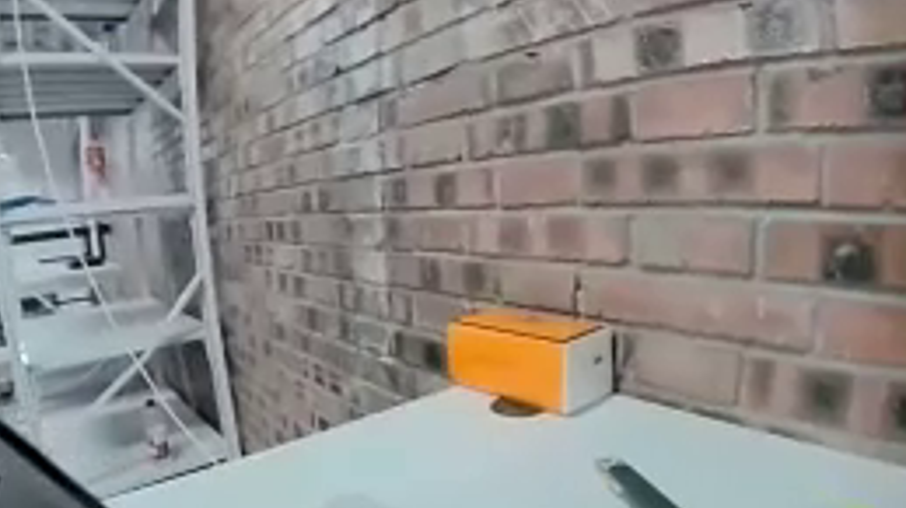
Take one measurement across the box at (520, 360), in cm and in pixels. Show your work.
Actual span ~ 17.1 cm
Opposite edges: (450, 354), (610, 369)
Span in pixels = sqrt((610 - 450)**2 + (369 - 354)**2) = 161 px
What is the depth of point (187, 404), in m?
2.15
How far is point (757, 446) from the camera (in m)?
0.40
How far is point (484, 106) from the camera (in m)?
0.62
